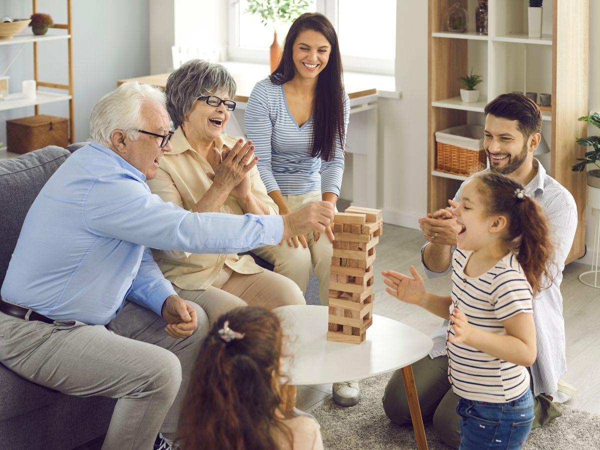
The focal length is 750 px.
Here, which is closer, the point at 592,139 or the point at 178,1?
the point at 592,139

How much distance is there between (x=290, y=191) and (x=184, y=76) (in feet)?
2.30

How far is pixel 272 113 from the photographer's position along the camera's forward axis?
2.82 meters

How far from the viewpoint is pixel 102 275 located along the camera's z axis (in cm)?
187

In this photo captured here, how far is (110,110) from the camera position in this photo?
1901 millimetres

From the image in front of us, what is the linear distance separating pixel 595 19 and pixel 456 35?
62cm

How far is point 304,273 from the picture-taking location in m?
2.58

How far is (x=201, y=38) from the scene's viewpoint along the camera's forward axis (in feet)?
16.8

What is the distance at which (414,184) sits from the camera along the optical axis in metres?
4.20

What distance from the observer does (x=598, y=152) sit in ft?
10.7

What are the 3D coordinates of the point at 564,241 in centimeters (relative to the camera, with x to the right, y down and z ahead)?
(74, 5, 210)

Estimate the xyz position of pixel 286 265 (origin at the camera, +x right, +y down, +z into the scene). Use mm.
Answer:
(-47, 138, 2533)

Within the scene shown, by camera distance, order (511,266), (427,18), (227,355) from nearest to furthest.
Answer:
(227,355) → (511,266) → (427,18)

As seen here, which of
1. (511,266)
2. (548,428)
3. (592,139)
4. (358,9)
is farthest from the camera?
(358,9)

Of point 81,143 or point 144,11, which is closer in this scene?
point 81,143

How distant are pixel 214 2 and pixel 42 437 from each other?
3847 mm

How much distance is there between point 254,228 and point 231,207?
1.84 ft

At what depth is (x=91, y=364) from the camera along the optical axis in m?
1.78

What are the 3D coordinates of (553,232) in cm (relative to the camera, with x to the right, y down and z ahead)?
(64, 2, 188)

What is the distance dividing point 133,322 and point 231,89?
80 cm

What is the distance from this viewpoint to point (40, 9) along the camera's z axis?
4.60 metres

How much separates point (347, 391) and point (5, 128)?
3.14 m

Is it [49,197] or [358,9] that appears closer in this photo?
[49,197]
